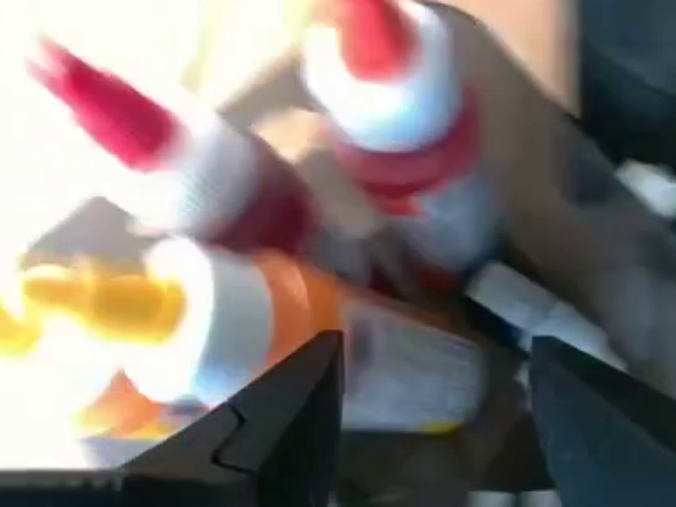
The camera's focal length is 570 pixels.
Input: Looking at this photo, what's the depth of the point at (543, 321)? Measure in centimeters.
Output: I'd say 16 centimeters.
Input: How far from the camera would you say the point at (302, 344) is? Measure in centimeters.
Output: I'd estimate 11 centimeters.
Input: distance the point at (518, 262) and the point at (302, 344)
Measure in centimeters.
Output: 10 centimeters or so.
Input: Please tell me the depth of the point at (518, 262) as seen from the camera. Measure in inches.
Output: 7 inches from the camera.
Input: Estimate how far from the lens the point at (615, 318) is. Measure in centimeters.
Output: The camera is 17 centimeters from the point at (615, 318).
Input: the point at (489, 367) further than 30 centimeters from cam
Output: No.
